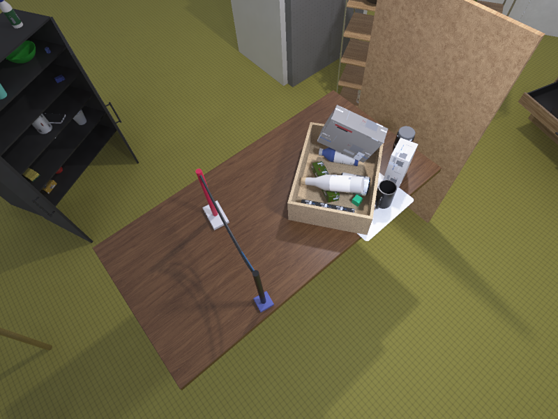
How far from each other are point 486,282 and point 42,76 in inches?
112.36

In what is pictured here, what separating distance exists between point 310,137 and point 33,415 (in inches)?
72.84

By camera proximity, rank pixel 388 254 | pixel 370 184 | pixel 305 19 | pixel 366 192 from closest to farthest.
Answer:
pixel 366 192, pixel 370 184, pixel 388 254, pixel 305 19

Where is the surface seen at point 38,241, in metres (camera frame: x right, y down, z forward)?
(-1.475, 0.195, 2.253)

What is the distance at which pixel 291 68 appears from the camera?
106.74 inches

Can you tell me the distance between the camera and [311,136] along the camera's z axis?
1.538 metres

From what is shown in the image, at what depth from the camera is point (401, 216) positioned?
2219mm

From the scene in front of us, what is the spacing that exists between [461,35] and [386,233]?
1125 millimetres

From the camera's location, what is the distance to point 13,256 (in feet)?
7.240

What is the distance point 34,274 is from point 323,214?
1.825 metres

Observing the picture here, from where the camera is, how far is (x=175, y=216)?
1.440 m

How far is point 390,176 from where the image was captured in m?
1.429

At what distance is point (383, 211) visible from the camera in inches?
55.32

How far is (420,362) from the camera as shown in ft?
5.891

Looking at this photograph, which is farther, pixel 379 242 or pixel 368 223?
pixel 379 242

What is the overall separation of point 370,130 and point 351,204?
293 mm

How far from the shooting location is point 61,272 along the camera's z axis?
2137mm

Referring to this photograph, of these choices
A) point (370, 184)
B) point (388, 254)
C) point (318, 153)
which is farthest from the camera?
point (388, 254)

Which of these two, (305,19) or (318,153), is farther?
(305,19)

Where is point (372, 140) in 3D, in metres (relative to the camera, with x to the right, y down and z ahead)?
(0.334, -0.247, 1.307)

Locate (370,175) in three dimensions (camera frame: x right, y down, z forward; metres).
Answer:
(0.370, -0.138, 1.492)

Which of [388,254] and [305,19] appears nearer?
[388,254]

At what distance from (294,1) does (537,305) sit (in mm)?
2223
